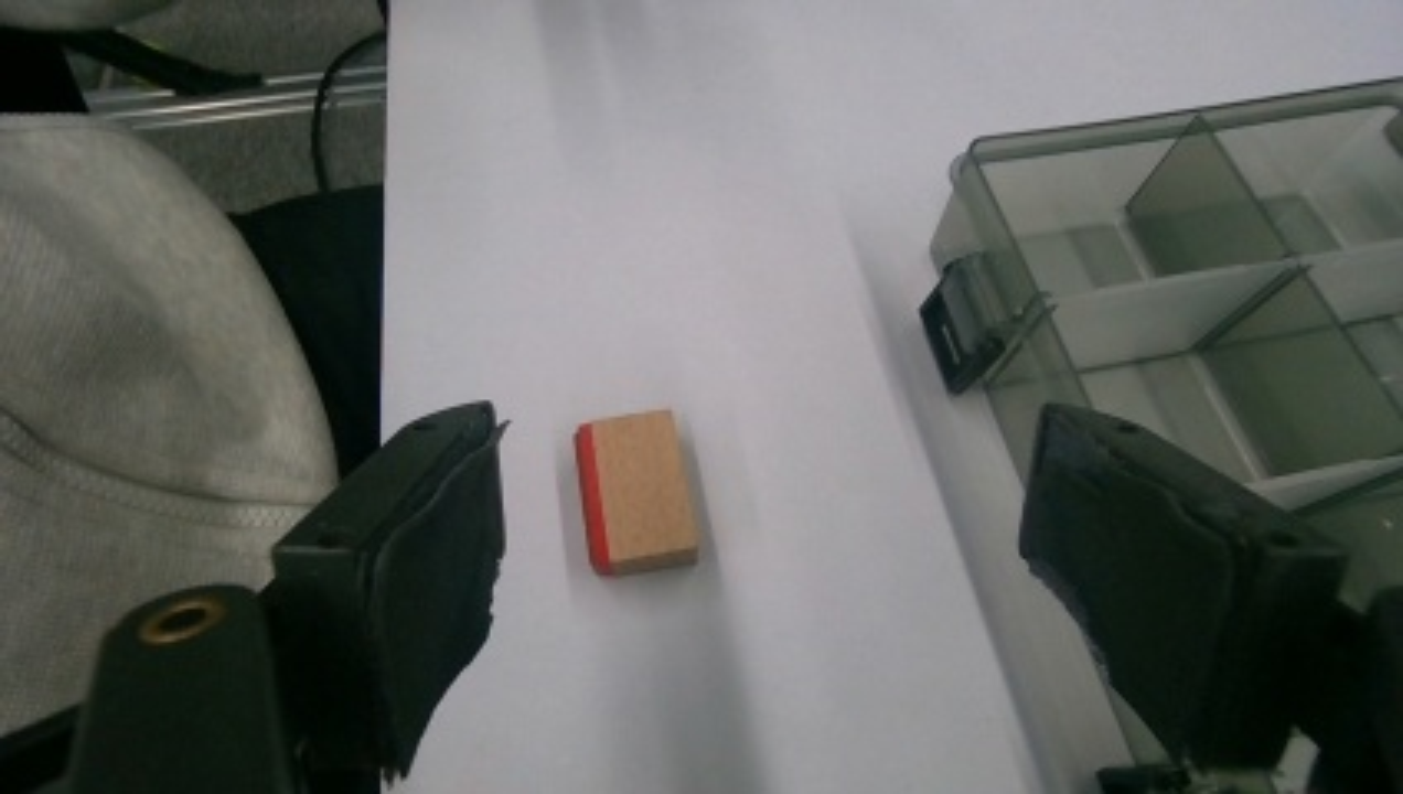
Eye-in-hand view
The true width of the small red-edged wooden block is 2.4 cm.
